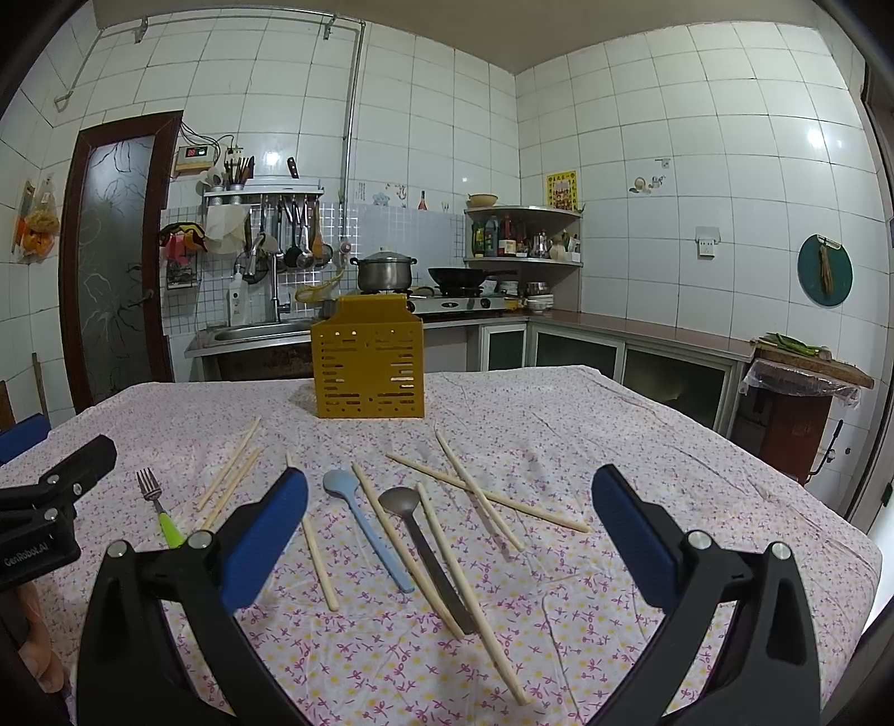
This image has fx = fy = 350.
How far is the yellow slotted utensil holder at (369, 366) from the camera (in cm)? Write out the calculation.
Real size ≈ 15.1 cm
Opposite edges: (312, 356), (423, 356)
Size in the image = 423 − 312 = 111 px
Depth = focal length × real size ÷ size in the image = 350 × 15.1 ÷ 111 = 47.6 cm
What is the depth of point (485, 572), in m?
0.201
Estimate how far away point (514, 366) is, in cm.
174.5
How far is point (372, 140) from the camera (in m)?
1.593
